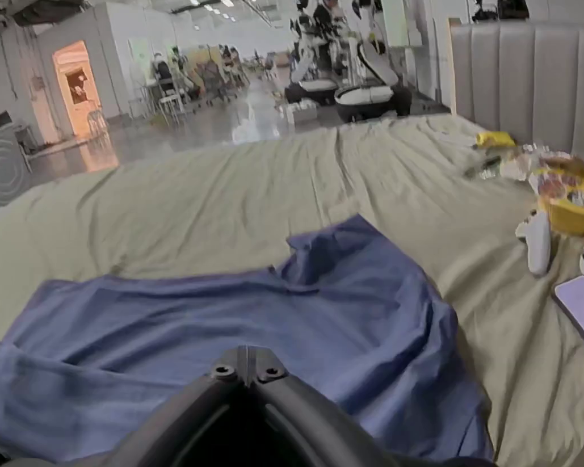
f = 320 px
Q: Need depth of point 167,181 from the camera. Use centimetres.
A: 89.8 cm
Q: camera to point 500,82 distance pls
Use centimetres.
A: 75.0 cm
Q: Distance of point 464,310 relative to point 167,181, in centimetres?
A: 83.1 cm
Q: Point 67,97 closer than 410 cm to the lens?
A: no
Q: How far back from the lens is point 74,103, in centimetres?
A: 600.7 cm
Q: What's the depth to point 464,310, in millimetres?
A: 360 mm
